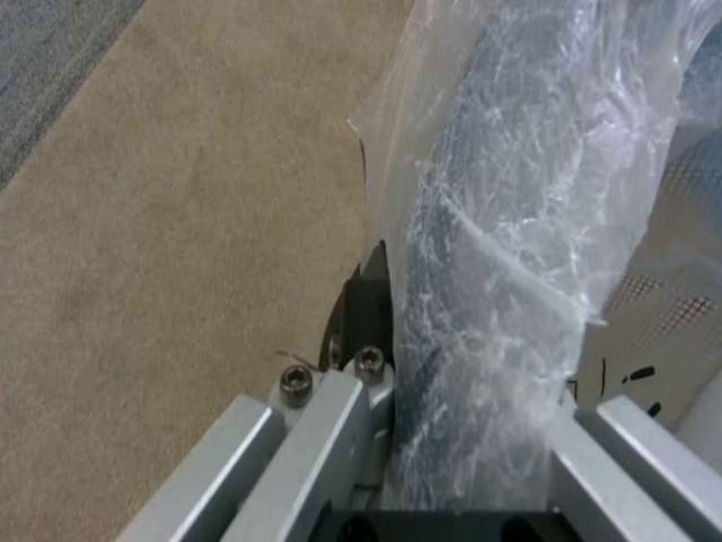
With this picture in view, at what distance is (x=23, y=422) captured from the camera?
359 millimetres

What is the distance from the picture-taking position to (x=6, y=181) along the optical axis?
0.442 meters

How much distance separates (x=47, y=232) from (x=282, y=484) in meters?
0.512

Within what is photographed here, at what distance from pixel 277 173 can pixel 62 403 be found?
0.321m

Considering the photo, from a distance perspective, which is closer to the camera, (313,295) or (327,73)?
(313,295)

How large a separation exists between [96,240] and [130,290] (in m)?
0.067

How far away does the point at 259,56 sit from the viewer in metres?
0.600

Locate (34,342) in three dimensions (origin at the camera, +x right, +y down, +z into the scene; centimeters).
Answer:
(-35.3, 5.4, 38.4)

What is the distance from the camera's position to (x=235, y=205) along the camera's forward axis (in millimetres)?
495

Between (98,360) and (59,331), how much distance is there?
4.9cm

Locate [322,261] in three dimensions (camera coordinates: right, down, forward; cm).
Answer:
(-5.7, -1.4, 49.6)

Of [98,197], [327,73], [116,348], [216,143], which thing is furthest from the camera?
[327,73]

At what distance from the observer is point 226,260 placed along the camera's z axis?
465 mm

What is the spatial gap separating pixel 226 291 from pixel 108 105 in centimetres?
27.5

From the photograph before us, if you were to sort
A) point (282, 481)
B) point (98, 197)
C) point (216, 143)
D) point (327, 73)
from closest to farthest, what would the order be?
point (282, 481) < point (98, 197) < point (216, 143) < point (327, 73)

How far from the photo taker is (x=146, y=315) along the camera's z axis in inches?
16.53

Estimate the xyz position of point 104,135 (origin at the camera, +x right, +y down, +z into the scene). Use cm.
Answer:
(-35.1, -14.1, 48.6)

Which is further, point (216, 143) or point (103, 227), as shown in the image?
point (216, 143)

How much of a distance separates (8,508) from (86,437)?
6.8 cm

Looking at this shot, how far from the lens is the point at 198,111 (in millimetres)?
534

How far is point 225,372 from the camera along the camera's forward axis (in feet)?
1.375

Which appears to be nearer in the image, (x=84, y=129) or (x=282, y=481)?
(x=282, y=481)

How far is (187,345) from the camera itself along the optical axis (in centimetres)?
41.9
